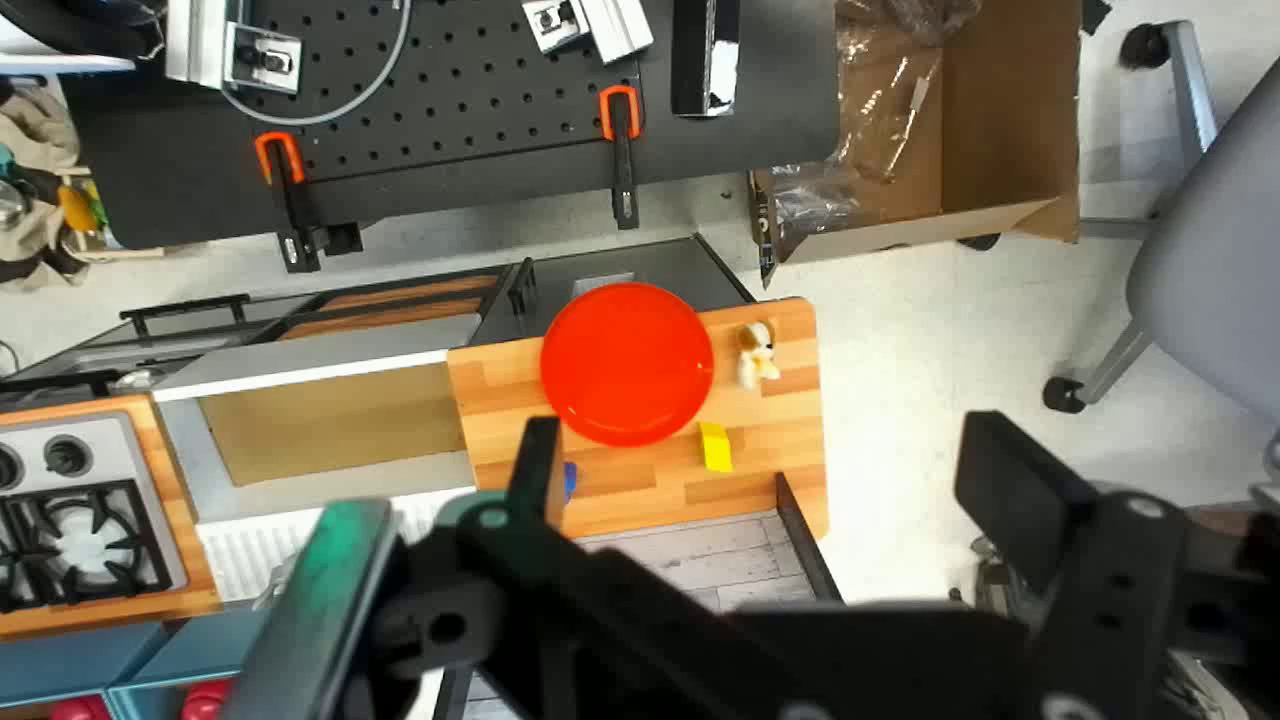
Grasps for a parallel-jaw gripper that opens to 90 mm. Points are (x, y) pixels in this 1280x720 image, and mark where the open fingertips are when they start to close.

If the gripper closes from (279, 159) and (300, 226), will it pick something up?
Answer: No

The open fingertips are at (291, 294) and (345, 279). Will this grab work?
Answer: No

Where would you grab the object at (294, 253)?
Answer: [[258, 205], [325, 209]]

